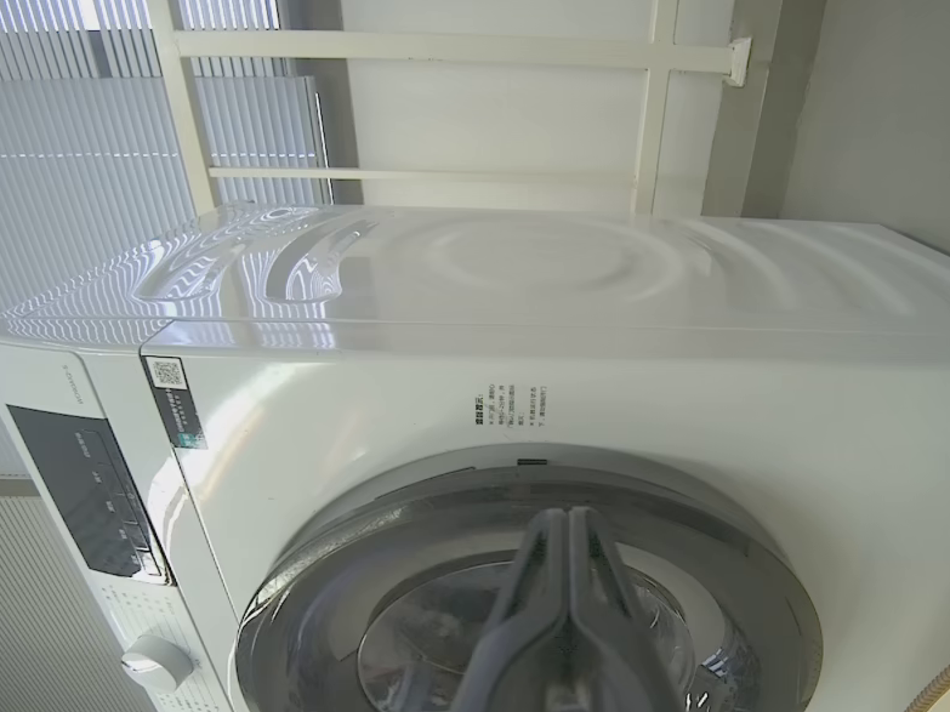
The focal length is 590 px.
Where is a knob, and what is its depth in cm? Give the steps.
Pixel: (158, 666)
Opposite edges: (130, 646), (182, 681)
Apparent span = sqrt((182 - 130)^2 + (681 - 646)^2) = 63 px
Actual span: about 5.3 cm
Depth = focal length * actual span / apparent span = 590 * 5.3 / 63 = 49.6 cm
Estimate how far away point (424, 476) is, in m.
0.37
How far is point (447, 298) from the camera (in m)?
0.41
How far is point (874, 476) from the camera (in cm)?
38.0
